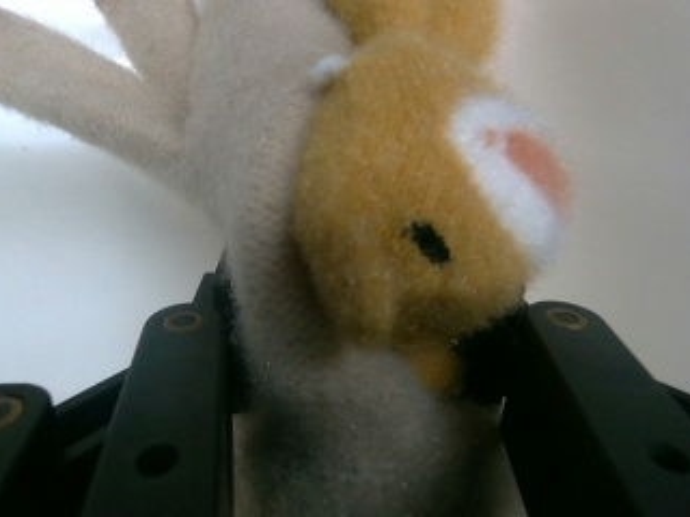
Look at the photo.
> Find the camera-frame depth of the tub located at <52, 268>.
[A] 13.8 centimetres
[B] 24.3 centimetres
A
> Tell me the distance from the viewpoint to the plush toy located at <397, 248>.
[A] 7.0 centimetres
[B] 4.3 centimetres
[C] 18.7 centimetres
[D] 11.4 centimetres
A
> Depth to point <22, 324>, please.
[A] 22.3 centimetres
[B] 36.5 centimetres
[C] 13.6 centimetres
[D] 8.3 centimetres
C
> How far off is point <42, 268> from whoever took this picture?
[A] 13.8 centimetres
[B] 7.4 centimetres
A
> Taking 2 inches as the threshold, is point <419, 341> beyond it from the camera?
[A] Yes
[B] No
A
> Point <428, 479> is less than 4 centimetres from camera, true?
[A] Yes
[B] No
B
